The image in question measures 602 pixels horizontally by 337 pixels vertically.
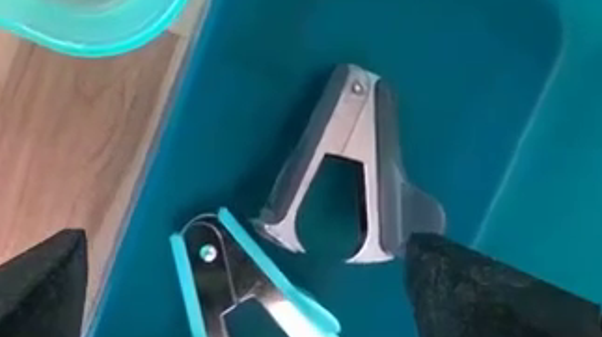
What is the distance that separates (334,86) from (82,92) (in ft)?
0.239

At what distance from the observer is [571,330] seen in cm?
7.6

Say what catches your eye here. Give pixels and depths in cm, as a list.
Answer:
- dark teal bin (563, 86): 20.7 cm

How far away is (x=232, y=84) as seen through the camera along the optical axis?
18.1 centimetres

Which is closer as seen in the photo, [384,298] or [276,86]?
[276,86]

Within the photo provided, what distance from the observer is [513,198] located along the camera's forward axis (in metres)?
0.210

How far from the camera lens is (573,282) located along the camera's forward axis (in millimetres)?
178

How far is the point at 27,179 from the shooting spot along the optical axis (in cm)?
16.8

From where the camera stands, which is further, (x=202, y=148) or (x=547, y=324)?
(x=202, y=148)

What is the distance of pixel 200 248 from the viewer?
0.174 m

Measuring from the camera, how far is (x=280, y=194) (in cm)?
16.7

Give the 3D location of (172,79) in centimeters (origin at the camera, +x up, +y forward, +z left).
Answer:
(2.6, 17.5, 3.8)

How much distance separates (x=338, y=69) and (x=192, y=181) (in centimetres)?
5.4

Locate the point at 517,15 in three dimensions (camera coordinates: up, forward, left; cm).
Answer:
(4.8, 20.2, -6.6)

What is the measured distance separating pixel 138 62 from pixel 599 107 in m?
0.136

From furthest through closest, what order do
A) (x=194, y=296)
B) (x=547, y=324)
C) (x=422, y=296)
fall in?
(x=194, y=296)
(x=422, y=296)
(x=547, y=324)

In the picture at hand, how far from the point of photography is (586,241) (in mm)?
180

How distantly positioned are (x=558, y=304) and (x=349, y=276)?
0.123m
